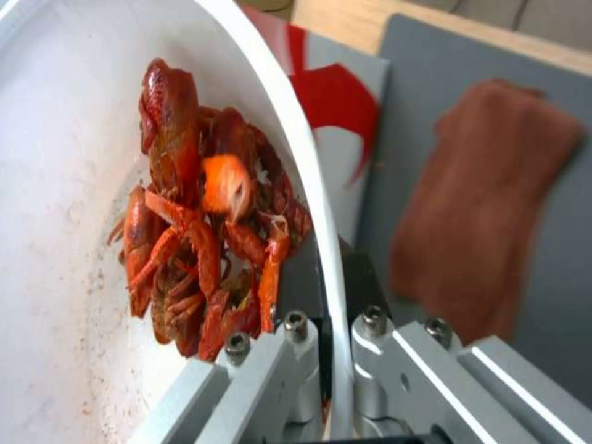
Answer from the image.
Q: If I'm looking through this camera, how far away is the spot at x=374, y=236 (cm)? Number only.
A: 41.8
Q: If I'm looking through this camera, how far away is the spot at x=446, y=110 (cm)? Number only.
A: 33.4
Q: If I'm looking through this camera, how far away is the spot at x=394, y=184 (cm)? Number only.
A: 39.1
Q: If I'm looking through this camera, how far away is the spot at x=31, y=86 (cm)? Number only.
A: 15.7
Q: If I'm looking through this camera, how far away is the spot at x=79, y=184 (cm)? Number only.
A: 18.8
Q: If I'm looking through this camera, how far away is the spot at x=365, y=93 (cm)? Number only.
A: 35.3
